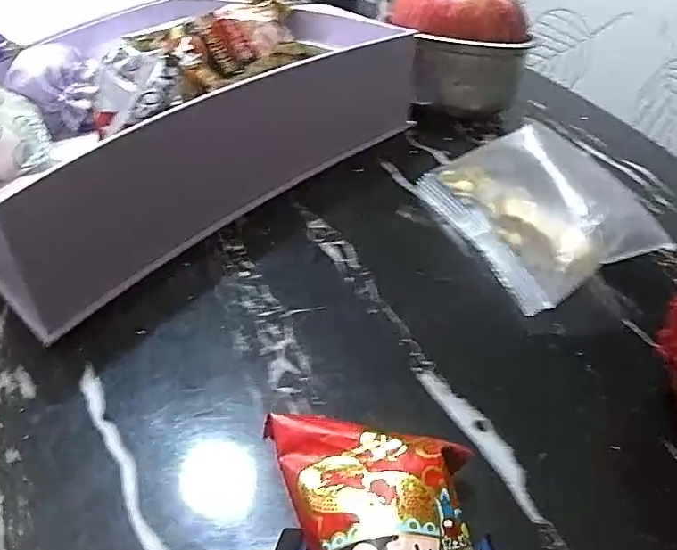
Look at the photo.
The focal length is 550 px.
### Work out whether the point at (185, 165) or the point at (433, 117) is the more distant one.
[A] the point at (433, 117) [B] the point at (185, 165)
[A] the point at (433, 117)

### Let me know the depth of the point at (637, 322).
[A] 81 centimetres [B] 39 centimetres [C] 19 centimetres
[C] 19 centimetres

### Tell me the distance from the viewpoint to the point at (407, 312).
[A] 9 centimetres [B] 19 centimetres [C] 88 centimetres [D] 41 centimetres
[B] 19 centimetres

